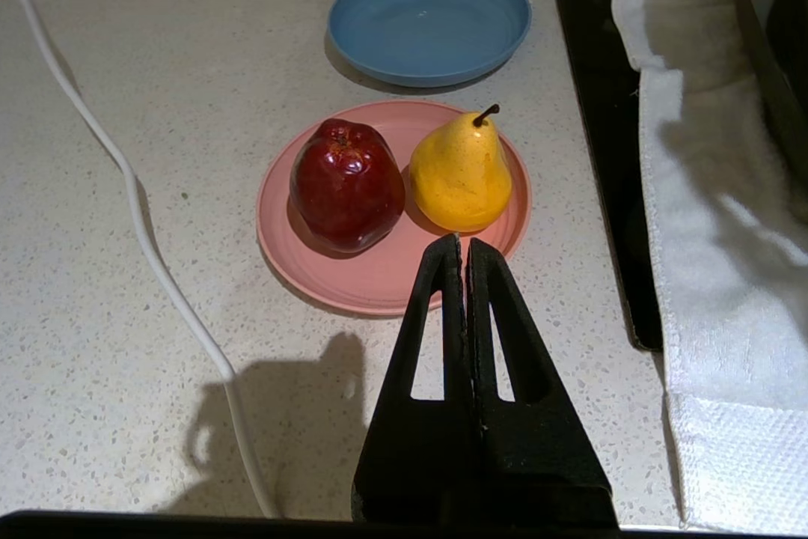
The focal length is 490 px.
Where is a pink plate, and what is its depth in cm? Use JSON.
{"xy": [360, 283], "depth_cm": 32.7}
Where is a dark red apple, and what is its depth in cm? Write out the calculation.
Location: (346, 192)
Edges: (313, 134), (381, 237)
Size in pixels = sqrt((381 - 313)^2 + (237 - 134)^2) = 123 px
Physical size ≈ 7.6 cm
Distance = focal length * physical size / size in pixels = 490 * 7.6 / 123 = 30.3 cm
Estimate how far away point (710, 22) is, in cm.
44.7
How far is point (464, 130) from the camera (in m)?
0.285
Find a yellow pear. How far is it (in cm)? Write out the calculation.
Location: (459, 173)
Edges: (411, 180), (506, 164)
Size in pixels = sqrt((506 - 411)^2 + (180 - 164)^2) = 96 px
Physical size ≈ 6.2 cm
Distance = focal length * physical size / size in pixels = 490 * 6.2 / 96 = 31.6 cm
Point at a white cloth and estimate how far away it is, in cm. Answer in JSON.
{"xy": [772, 287], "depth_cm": 30.7}
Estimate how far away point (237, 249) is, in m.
0.353
